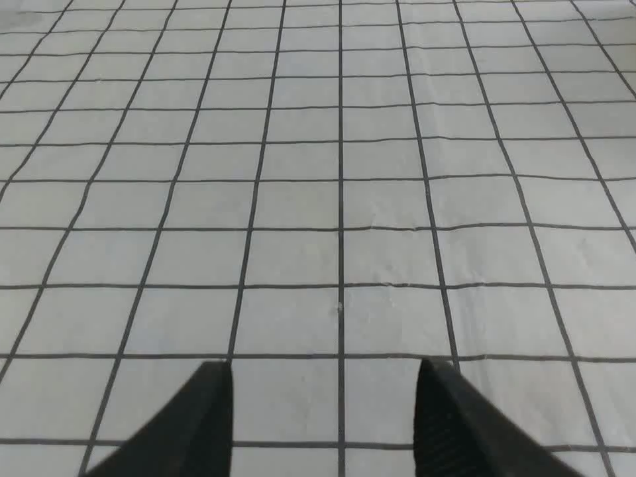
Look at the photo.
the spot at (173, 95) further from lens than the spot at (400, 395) Yep
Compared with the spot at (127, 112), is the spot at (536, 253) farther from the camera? Nope
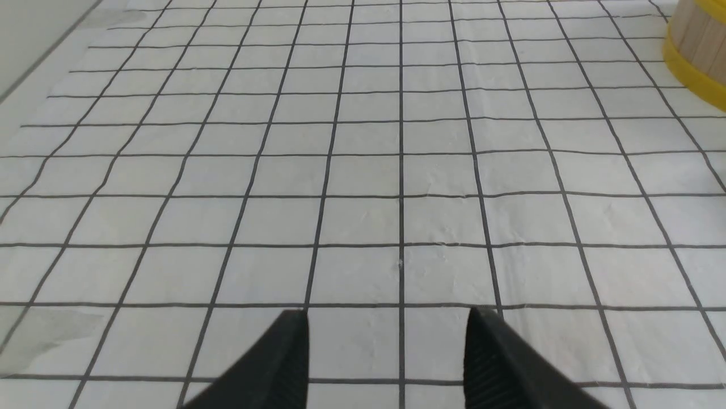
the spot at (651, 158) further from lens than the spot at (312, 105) Nope
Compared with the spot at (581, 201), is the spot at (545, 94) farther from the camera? Yep
